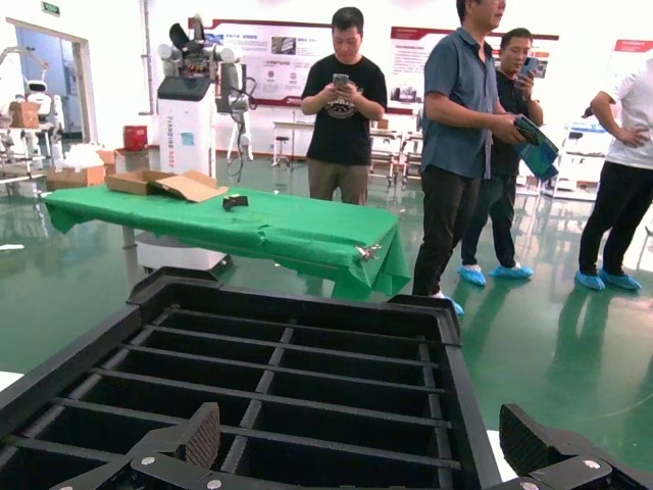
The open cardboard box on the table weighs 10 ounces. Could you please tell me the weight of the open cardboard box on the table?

The open cardboard box weighs 10 ounces.

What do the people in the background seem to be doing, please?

Standing around, some using phones

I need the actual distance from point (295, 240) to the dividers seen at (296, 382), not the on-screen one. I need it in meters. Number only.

0.77

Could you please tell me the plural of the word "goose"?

The plural is "geese".

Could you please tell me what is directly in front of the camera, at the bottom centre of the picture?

It is a black container divided into several compartments.

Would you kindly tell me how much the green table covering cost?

I'm sorry, but the photo doesn't show what the green covering cost.

